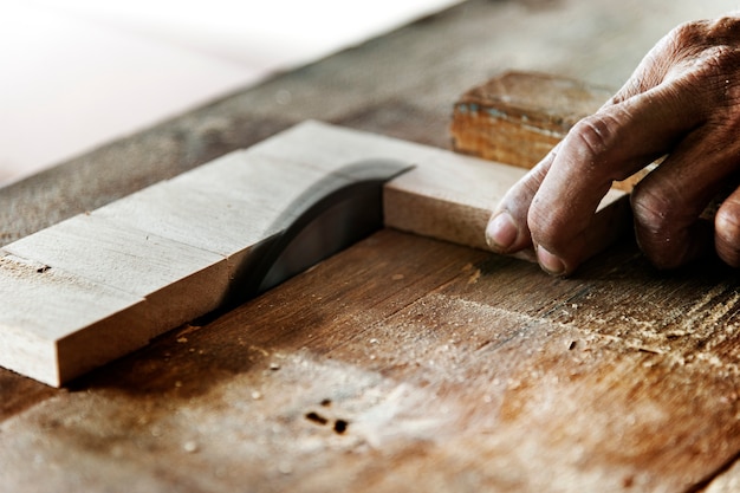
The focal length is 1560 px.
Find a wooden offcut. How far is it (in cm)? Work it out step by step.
Location: (524, 118)
Endpoints: (453, 121), (609, 97)
Span in pixels = sqrt((609 - 453)**2 + (121 - 97)**2) = 158 px
Actual span ~ 7.0 cm
Distance from the camera = focal length * actual span / span in pixels = 1560 * 7.0 / 158 = 69.1 cm
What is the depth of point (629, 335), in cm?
56.8
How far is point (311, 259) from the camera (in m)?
0.64
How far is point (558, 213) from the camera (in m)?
0.59
